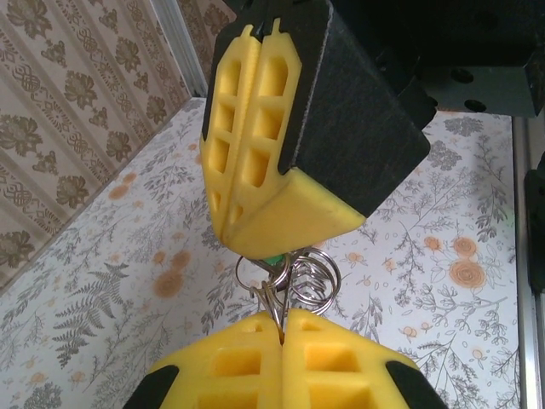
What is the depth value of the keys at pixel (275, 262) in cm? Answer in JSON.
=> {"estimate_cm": 11.8}
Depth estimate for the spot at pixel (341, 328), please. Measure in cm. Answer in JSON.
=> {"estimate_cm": 7.9}
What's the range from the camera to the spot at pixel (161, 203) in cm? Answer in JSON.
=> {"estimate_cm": 60.6}
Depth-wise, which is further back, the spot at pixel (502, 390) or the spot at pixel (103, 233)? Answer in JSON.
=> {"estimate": "spot at pixel (103, 233)"}
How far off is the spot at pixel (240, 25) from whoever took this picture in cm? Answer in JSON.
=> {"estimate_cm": 9.9}
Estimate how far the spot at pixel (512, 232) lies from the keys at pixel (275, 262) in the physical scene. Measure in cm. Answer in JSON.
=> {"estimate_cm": 44.1}
